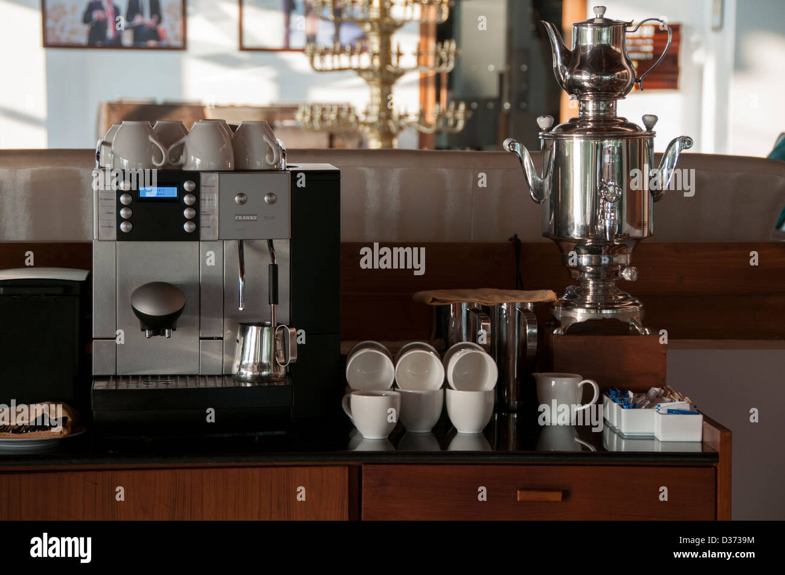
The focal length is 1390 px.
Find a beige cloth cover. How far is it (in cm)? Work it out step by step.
Location: (482, 295)
Endpoints: (411, 297), (554, 294)
Size in the image = sqrt((554 - 411)**2 + (297 - 294)**2) = 143 px
Physical size ~ 26.3 cm
Distance = focal length * physical size / size in the image = 1390 * 26.3 / 143 = 255.6 cm
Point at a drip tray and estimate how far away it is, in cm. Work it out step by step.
Location: (191, 402)
Endpoints: (92, 399), (291, 405)
Size in the image = sqrt((291 - 92)**2 + (405 - 399)**2) = 199 px
Physical size ~ 33.8 cm
Distance = focal length * physical size / size in the image = 1390 * 33.8 / 199 = 236.1 cm
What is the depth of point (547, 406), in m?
2.433
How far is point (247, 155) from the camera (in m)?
2.400
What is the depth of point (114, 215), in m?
2.353
